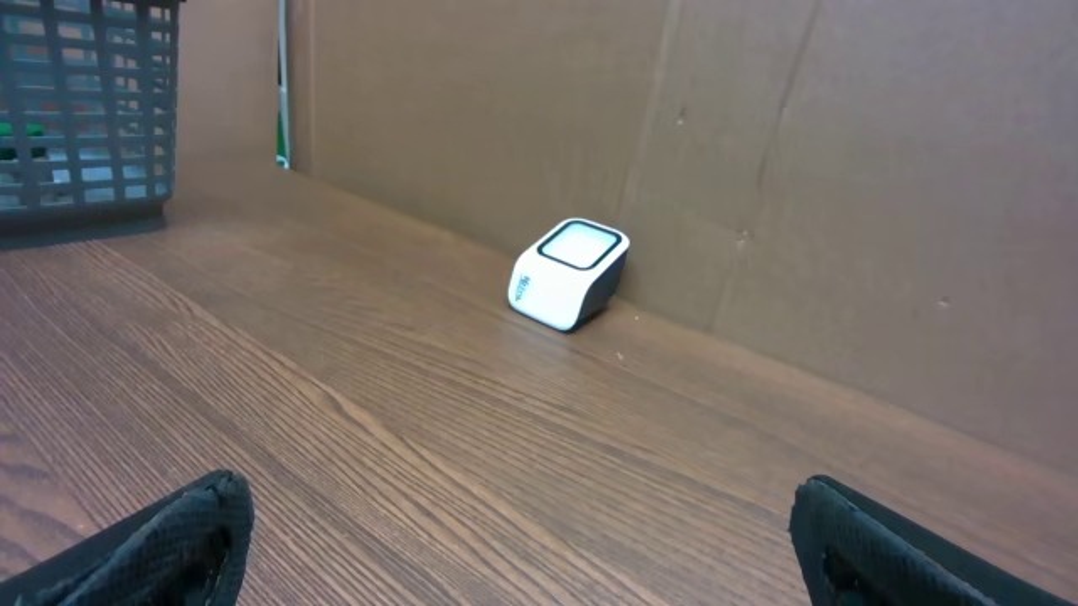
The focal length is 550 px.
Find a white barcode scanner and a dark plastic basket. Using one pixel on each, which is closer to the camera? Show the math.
White barcode scanner: at (566, 270), depth ≈ 56.8 cm
Dark plastic basket: at (88, 49), depth ≈ 50.5 cm
Comparison: 50.5 < 56.8
Answer: dark plastic basket
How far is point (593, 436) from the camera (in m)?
0.423
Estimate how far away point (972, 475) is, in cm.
45.8
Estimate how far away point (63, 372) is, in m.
0.388
